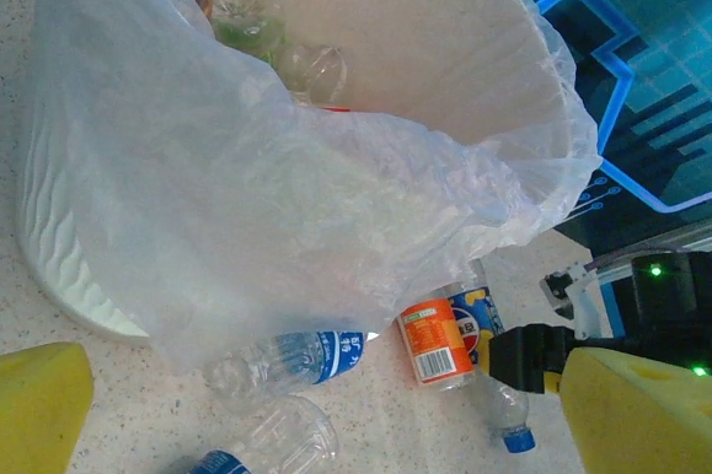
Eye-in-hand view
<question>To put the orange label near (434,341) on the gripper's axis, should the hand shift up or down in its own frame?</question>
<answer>down</answer>
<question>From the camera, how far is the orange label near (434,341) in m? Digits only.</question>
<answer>0.475</answer>
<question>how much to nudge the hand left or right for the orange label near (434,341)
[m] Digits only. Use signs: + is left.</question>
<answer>-0.109</answer>
